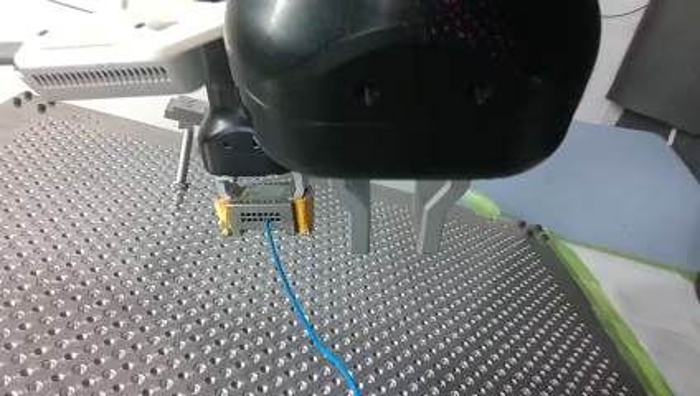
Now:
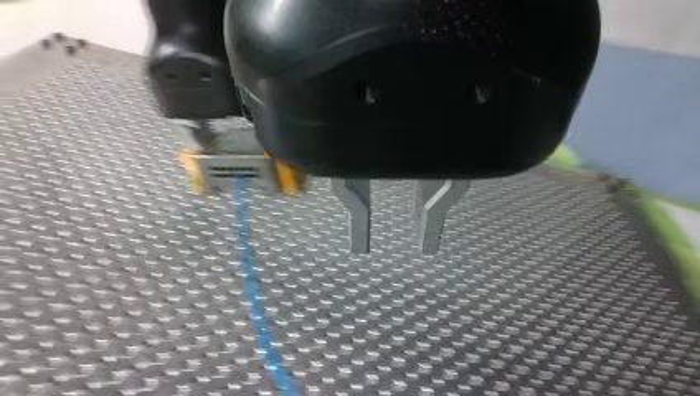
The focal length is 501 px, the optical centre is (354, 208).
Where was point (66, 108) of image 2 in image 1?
[49, 162]
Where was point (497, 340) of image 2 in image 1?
[457, 358]
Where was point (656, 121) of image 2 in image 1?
[557, 177]
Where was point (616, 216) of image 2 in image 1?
[534, 256]
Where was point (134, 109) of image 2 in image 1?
[112, 164]
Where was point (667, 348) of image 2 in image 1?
[588, 360]
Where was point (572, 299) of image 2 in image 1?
[510, 323]
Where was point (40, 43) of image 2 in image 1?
[12, 101]
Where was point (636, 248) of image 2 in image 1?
[554, 281]
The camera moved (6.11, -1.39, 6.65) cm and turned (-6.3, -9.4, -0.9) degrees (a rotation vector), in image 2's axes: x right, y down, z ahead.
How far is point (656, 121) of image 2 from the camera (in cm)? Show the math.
Match in image 1: (557, 177)
Lens distortion: small
Corrected for the turn = (557, 177) rotated by (6.3, 9.4, 0.9) degrees = (665, 120)
Disparity in x = 665 - 656 = 9 px, too small to triangulate
Depth by eye: about 93.1 cm
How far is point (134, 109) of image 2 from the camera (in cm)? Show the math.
Match in image 1: (112, 164)
Lens distortion: small
Corrected for the turn = (112, 164) rotated by (6.3, 9.4, 0.9) degrees = (205, 109)
Disparity in x = 205 - 134 = 71 px
Pixels from centre = 205 - 354 = -149 px
Depth = (focal length * move right - pixels from centre * move ahead) / disparity = (501 * 6.11 - (-149) * 6.65) / 71 = (3061.11 - (-990.85)) / 71 = 4051.96 / 71 = 57.1 cm
